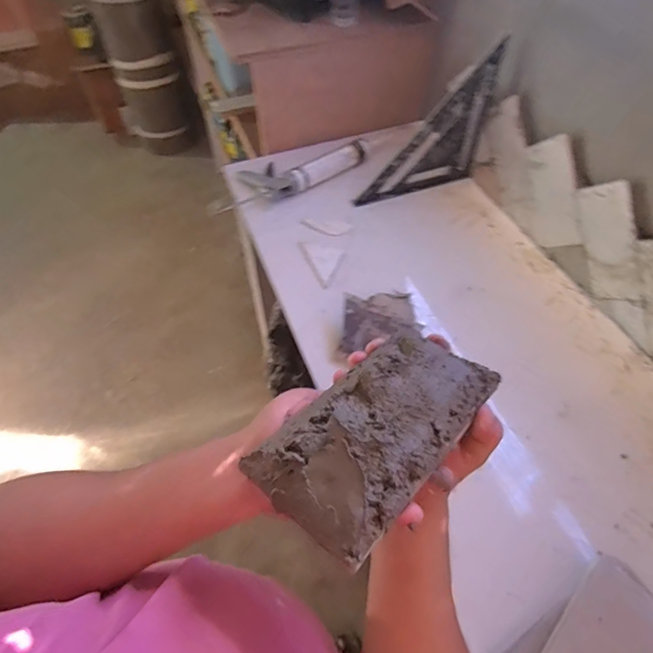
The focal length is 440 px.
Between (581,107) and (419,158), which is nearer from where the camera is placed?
(581,107)

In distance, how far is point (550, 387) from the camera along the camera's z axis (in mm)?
719

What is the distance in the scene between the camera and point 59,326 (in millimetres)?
1911

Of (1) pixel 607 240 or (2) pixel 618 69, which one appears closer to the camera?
(2) pixel 618 69

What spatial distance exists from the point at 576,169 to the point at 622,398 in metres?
0.40

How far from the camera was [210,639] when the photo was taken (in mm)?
271

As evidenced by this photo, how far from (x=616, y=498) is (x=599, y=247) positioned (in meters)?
0.42

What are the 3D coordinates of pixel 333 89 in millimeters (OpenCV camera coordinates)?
(16, -564, 1040)

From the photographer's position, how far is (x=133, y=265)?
7.195ft

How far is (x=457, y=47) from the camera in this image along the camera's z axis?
0.97 meters

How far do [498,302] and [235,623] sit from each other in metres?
0.69

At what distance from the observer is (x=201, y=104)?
6.770 feet

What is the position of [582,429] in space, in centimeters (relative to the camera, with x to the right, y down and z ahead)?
(39.0, 15.7, 66.6)

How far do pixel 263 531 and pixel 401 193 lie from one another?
1076 mm

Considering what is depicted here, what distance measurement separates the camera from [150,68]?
228.8 cm

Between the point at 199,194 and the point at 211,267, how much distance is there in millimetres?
519

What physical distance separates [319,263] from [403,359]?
1.831 ft

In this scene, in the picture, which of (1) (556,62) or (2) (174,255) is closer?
(1) (556,62)

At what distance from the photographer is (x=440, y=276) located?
33.78 inches

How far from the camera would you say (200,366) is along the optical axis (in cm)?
172.1

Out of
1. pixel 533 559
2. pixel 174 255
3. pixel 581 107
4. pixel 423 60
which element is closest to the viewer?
pixel 533 559

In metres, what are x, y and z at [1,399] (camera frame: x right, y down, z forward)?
(-1.231, 0.278, 1.653)

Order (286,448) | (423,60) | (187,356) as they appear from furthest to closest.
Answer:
(187,356) → (423,60) → (286,448)
